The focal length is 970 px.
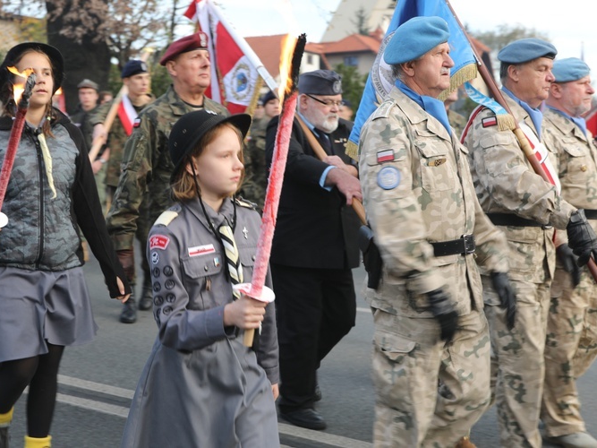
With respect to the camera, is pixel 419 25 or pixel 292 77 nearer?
pixel 292 77

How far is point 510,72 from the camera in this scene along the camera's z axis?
16.0ft

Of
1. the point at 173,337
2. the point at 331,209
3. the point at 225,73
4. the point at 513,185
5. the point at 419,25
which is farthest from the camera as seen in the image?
the point at 225,73

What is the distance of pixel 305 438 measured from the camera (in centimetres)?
486

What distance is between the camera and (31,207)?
3988 mm

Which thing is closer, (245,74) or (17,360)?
(17,360)

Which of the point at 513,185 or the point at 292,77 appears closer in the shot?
the point at 292,77

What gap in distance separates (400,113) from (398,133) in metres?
0.13

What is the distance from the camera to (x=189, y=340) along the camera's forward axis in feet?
9.62

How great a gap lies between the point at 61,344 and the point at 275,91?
188cm

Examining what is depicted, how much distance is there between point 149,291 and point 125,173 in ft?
9.40

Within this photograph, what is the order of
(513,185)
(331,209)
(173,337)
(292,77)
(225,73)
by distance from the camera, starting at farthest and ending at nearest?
1. (225,73)
2. (331,209)
3. (513,185)
4. (173,337)
5. (292,77)

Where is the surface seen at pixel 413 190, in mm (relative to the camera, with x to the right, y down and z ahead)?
(424, -124, 3591)

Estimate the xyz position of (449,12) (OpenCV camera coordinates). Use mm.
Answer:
(730, -1021, 4687)

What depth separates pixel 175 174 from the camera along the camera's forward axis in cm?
321

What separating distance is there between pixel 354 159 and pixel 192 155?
2.06m

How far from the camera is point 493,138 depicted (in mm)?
4479

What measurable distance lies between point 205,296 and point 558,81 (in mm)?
2879

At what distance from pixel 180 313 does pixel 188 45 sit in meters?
2.69

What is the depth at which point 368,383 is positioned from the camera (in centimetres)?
594

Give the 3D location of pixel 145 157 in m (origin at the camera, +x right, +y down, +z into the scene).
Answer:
(-0.86, -0.37, 5.41)

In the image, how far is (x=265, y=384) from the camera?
316 centimetres

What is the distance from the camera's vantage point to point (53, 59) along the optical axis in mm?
4113
